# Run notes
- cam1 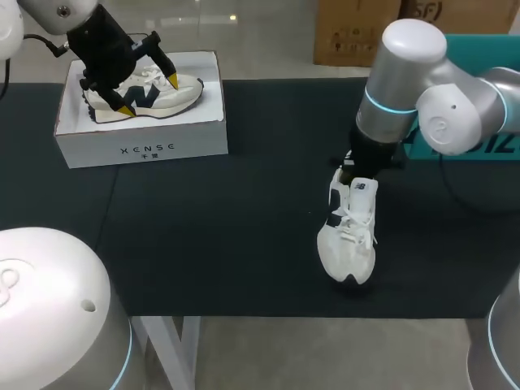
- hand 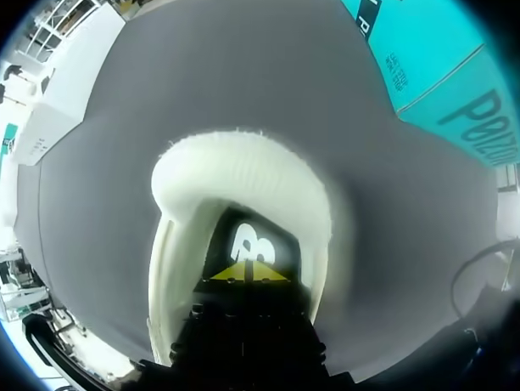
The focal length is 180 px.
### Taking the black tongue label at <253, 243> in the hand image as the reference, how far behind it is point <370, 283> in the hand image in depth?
4.7 centimeters.

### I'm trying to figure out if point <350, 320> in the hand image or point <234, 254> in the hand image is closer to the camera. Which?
Point <234, 254> in the hand image.

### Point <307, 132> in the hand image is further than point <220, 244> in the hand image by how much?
5.6 centimeters.

